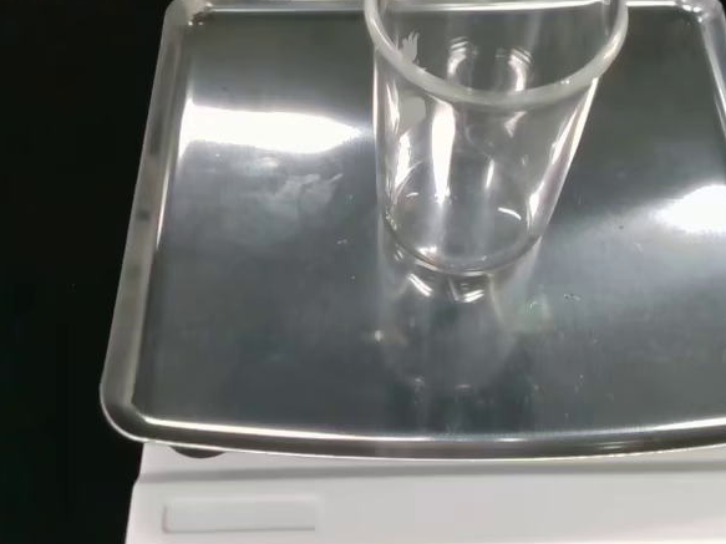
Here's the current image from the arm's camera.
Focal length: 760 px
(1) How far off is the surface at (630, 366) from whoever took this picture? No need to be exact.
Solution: ~21 centimeters
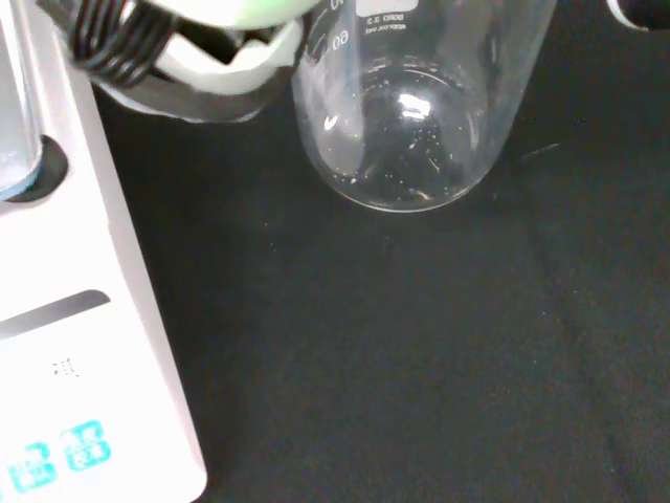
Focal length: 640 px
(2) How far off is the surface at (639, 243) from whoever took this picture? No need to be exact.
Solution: ~27 centimeters
